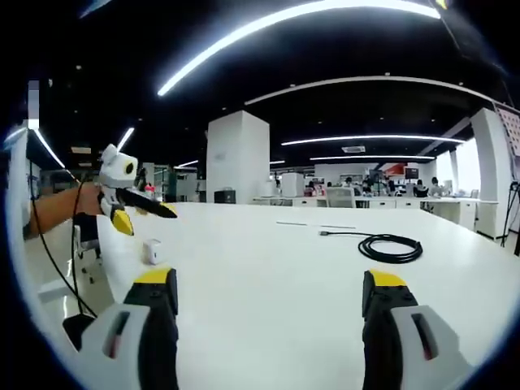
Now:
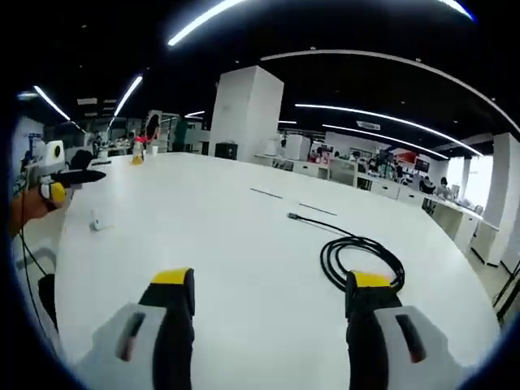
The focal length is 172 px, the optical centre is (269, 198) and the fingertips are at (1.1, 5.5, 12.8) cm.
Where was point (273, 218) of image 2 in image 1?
[305, 240]
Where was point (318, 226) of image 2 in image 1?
[347, 236]
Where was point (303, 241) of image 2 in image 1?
[339, 251]
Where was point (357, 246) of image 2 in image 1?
[380, 240]
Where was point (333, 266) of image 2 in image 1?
[371, 253]
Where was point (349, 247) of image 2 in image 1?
[376, 241]
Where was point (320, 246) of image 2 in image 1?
[355, 248]
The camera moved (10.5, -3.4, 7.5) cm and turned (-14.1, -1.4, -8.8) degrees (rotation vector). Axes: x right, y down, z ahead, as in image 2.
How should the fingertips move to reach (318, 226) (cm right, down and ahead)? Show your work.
Same point in image 1: (347, 236)
Lens distortion: too large to triangulate
Depth ~ 36.4 cm
Right of the camera ~ 10.8 cm
Down from the camera ~ 6.0 cm
From the fingertips = (right, down, depth) - fingertips = (10.8, 6.0, 36.4) - (1.1, 5.5, 12.8) = (9.7, 0.5, 23.6) cm
Is that point where the fingertips would close? no
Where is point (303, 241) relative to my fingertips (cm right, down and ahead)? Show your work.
Same point in image 1: (339, 251)
Lens distortion: too large to triangulate
Depth ~ 29.3 cm
Right of the camera ~ 6.1 cm
Down from the camera ~ 7.6 cm
From the fingertips = (right, down, depth) - fingertips = (6.1, 7.6, 29.3) - (1.1, 5.5, 12.8) = (5.0, 2.1, 16.5) cm
Is that point where the fingertips would close? no
